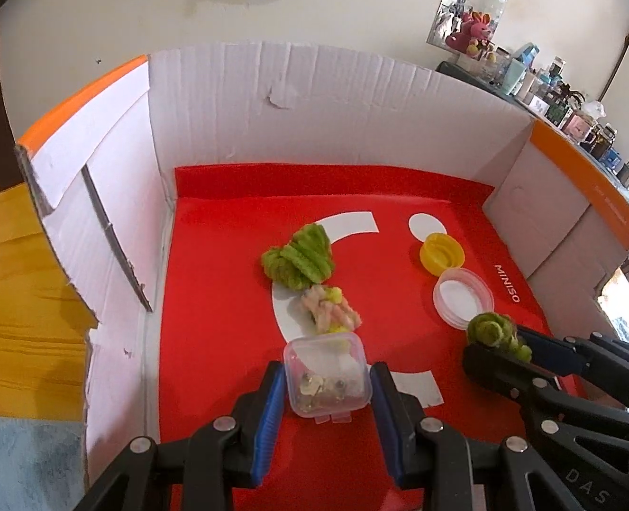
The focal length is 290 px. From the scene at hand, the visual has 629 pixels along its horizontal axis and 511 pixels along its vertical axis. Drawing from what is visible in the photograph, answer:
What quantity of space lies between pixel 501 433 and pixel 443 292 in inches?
3.61

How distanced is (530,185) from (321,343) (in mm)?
211

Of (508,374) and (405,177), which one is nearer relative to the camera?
(508,374)

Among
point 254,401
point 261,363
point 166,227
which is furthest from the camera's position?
point 166,227

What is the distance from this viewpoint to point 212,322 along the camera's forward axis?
0.441 feet

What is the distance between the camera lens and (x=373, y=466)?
0.097m

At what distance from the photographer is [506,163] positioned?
201 millimetres

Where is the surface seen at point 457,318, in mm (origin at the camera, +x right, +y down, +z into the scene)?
(84, 35, 153)

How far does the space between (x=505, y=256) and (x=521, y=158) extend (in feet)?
0.288

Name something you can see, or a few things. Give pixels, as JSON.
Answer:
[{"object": "clear box", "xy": [328, 377]}]

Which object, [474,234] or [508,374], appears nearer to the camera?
[508,374]

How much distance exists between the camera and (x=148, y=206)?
139 millimetres

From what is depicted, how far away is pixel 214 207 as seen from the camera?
18.4cm

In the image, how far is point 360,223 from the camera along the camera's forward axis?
196 millimetres

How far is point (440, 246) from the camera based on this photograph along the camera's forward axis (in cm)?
18.2

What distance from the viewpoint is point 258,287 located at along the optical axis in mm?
151

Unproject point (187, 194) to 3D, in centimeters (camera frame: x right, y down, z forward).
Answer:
(-8.5, -4.3, 18.0)

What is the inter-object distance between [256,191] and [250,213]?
0.055 ft
